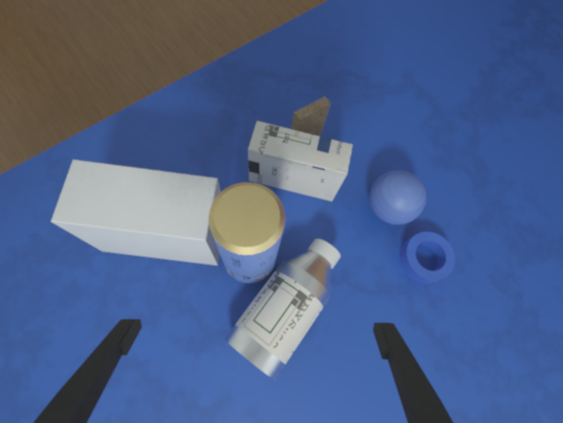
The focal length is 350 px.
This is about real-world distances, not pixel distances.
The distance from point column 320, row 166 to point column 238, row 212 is 4.7 inches.
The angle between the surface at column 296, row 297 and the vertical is 85 degrees.
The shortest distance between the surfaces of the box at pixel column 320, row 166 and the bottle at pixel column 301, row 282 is 2.2 inches.
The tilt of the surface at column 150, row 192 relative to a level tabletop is 0 degrees.
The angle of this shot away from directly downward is 20 degrees.
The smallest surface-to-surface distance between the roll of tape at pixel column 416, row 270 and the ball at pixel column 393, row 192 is 0.6 inches.
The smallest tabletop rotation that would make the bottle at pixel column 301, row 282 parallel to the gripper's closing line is 55 degrees.
